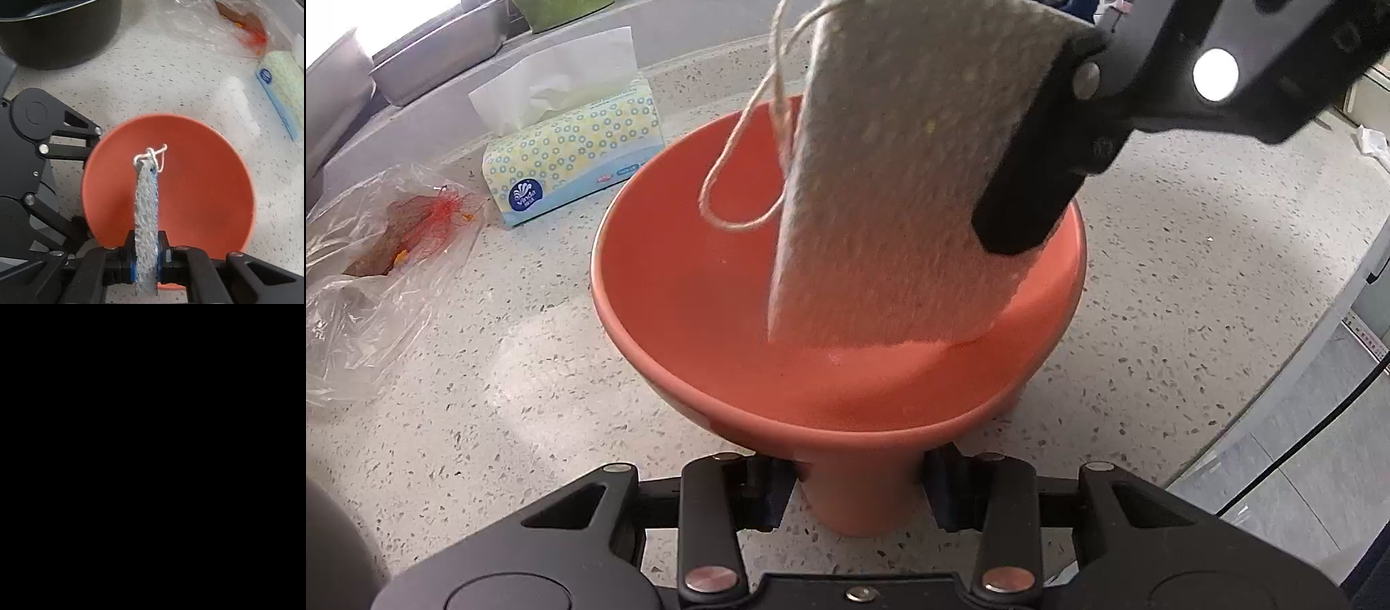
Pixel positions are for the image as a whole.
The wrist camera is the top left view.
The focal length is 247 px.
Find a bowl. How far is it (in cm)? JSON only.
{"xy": [196, 196], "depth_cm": 23.6}
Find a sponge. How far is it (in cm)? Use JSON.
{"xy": [146, 199], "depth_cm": 12.3}
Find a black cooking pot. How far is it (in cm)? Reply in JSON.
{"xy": [56, 14], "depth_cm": 20.6}
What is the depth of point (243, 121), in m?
0.315
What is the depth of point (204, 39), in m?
0.354
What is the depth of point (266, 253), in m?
0.261
